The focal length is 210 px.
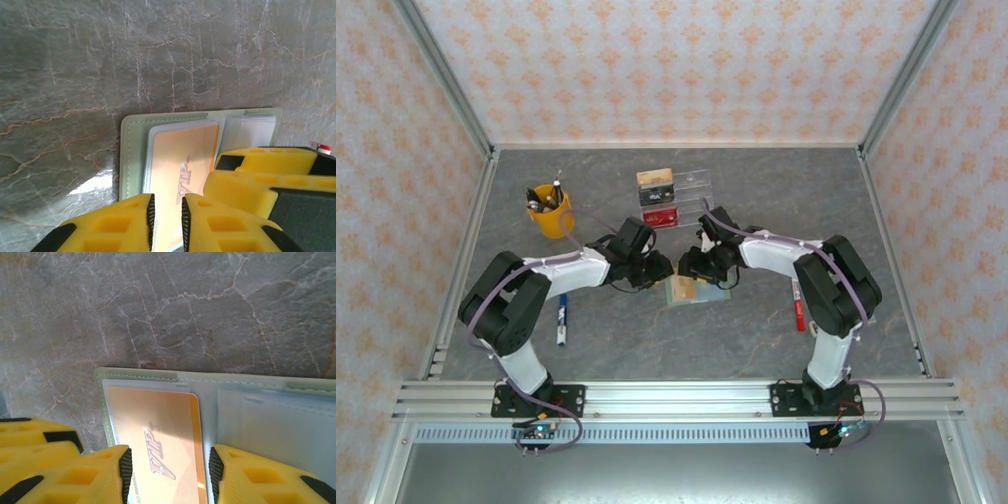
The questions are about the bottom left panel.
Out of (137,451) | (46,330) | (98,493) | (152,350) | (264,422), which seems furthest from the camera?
(46,330)

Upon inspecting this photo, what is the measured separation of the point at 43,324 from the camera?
0.145 metres

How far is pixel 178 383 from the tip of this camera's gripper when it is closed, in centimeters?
3.2

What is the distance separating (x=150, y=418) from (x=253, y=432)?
0.171 feet

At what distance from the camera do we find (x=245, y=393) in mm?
78

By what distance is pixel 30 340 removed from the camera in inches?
6.43

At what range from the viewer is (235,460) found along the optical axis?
0.238 ft

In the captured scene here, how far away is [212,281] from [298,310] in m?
0.031

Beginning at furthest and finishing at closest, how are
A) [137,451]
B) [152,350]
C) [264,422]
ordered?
[137,451]
[152,350]
[264,422]

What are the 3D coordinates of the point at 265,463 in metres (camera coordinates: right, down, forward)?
(0.033, 0.030, 0.071)

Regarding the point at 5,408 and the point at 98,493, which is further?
the point at 5,408

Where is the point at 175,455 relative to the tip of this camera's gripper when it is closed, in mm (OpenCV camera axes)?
(2, 5, 11)

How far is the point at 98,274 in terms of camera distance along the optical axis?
104mm

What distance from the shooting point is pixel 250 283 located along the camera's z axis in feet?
0.226

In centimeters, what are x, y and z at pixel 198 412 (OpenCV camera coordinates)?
(1.2, 1.6, 9.1)

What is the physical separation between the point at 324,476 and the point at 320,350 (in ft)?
0.140

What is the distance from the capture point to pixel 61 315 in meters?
0.131

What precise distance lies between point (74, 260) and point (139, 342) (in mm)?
59

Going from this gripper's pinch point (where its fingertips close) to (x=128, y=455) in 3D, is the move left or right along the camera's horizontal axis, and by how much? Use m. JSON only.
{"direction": "left", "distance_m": 0.018}

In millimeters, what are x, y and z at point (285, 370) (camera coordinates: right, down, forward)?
(40, -2, 71)

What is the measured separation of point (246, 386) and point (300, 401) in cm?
1.8

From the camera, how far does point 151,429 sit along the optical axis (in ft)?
0.361

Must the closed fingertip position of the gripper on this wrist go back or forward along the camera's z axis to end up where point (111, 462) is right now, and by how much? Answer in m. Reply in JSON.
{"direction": "back", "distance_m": 0.021}

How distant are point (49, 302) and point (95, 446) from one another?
0.107 meters

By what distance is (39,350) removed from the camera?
16.0 centimetres

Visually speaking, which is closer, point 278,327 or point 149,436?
point 278,327
